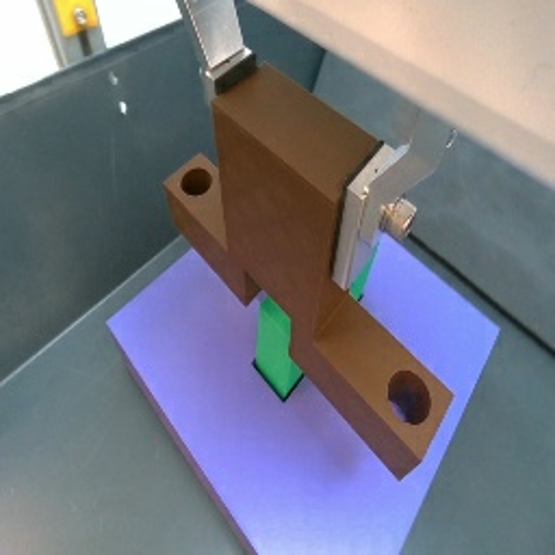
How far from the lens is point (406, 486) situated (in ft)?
0.724

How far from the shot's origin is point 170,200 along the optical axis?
21.2 cm

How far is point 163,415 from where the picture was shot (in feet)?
0.799

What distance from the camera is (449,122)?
70mm

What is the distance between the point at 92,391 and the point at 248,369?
144mm

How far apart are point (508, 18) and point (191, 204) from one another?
166 millimetres

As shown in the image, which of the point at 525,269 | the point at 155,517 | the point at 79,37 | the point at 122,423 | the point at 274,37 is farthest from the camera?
the point at 274,37

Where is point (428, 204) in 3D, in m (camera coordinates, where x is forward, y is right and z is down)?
(0.388, 0.181, -0.063)

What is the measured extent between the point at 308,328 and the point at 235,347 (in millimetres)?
117

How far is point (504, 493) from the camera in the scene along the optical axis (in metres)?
0.275

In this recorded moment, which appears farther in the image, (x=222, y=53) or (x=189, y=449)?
(x=189, y=449)

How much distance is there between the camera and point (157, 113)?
321 mm

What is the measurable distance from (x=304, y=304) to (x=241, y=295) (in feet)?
0.200

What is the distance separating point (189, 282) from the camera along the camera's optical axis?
0.933 feet

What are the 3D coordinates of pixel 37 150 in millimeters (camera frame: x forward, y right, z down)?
(258, -180, -73)

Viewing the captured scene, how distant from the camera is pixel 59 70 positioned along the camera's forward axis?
0.260 meters

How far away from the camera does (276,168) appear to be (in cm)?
11.5

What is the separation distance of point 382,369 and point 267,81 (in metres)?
0.105

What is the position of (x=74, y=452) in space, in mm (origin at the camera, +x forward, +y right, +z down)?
(265, -156, 104)

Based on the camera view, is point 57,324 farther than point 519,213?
No

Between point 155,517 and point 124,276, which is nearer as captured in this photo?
point 155,517

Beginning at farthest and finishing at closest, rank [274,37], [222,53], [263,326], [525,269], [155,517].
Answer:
[274,37], [525,269], [155,517], [263,326], [222,53]

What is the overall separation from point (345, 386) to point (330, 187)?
7.7 cm
